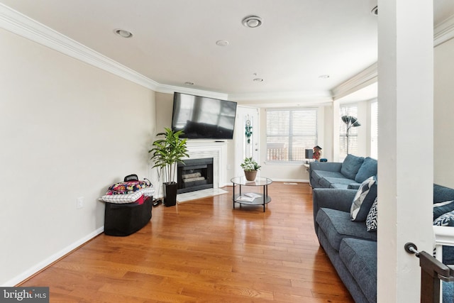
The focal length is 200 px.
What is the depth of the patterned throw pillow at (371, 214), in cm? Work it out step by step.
Edge pixels: (375, 198), (375, 231)
Actual size: about 27.7 cm
Size in the image = 231 - 198 = 33 px
Distance from the camera = focal length * actual size / size in the image = 200 * 27.7 / 33 = 167.9 cm
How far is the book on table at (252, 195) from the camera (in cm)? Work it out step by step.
Edge pixels: (244, 194), (261, 196)
Actual size: about 33.8 cm
Size in the image = sqrt((261 - 244)^2 + (196 - 194)^2) = 17 px
Distance from the camera = focal length * actual size / size in the image = 200 * 33.8 / 17 = 397.6 cm
